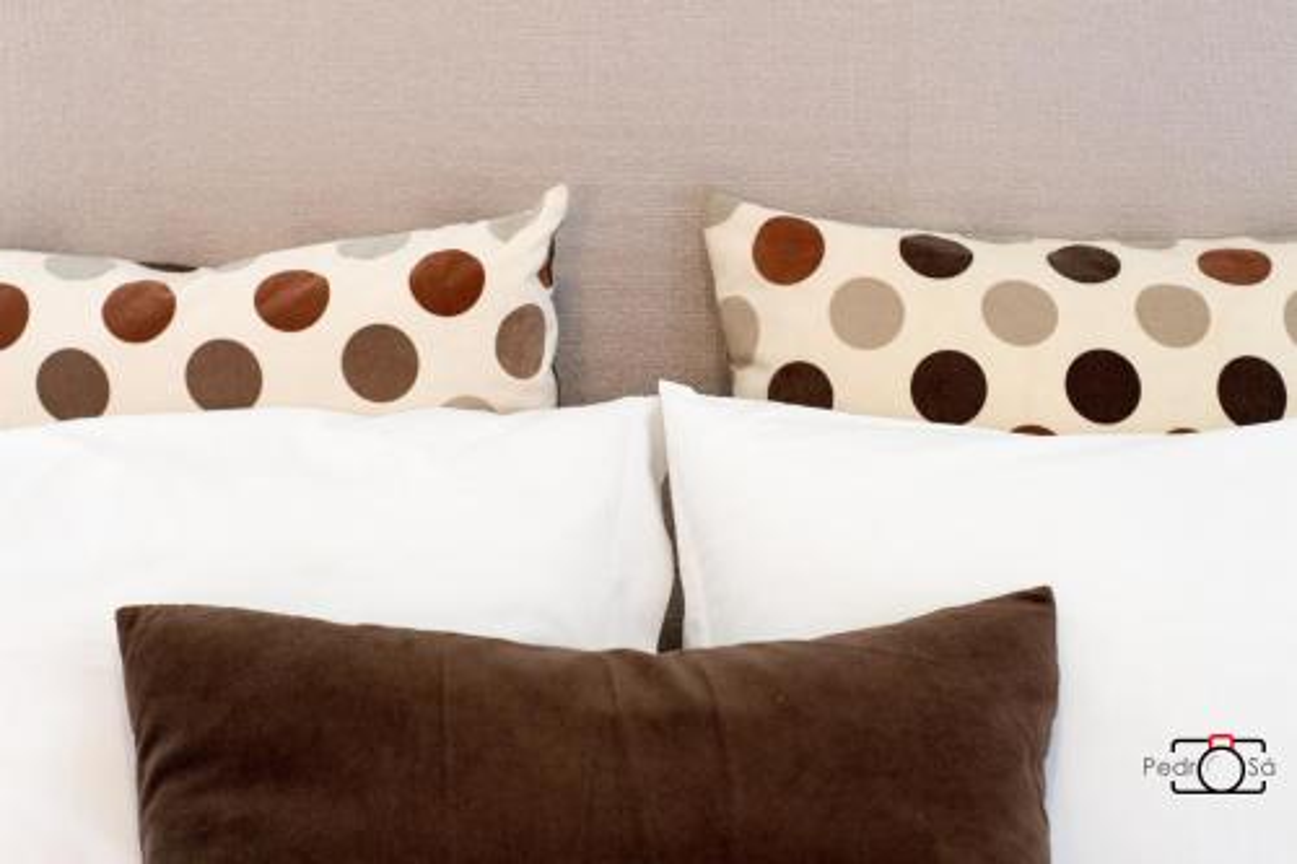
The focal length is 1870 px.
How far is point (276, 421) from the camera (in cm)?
121.5
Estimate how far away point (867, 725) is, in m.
1.02
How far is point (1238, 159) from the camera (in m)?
1.38
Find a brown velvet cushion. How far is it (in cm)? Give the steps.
Pixel: (592, 745)
Opposite edges: (141, 738), (1044, 745)
Size in pixels = √((1044 − 141)² + (745 − 738)²) = 903 px
Real size ≈ 49.0 cm
Depth = focal length × real size / size in pixels = 1870 × 49.0 / 903 = 101.5 cm
